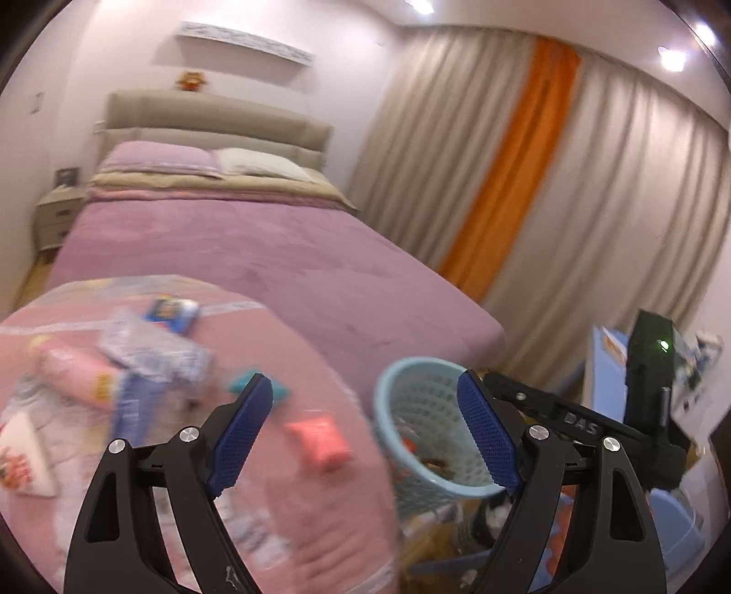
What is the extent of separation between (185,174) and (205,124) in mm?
647

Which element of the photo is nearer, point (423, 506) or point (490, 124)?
point (423, 506)

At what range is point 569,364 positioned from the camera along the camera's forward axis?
1434 mm

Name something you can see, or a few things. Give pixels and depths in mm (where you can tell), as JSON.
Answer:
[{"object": "clear crumpled wrapper", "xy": [151, 350]}, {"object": "basket", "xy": [414, 366], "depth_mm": 454}, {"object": "purple bed", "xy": [274, 256], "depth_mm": 985}, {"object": "salmon packet", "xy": [320, 439], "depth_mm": 244}, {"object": "blue box", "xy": [172, 313], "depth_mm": 282}, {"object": "blue desk", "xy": [603, 366], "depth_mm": 795}]

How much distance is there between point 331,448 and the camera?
0.24 m

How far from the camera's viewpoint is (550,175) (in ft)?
4.62

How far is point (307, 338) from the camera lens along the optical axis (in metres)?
0.68

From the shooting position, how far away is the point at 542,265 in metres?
1.52

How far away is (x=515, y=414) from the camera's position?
8.0 centimetres

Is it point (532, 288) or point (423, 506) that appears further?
point (532, 288)

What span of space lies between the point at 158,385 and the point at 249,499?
121mm

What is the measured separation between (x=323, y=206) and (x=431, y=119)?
3.858 feet

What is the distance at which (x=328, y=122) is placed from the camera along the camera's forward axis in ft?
7.18

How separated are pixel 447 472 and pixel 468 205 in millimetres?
1779

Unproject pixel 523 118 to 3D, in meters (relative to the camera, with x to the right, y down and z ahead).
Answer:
(1.086, -1.280, 1.405)

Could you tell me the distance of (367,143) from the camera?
246.0 cm

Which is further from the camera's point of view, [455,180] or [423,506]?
[455,180]

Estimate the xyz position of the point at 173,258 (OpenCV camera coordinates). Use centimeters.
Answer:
(-61.0, -14.0, 73.1)
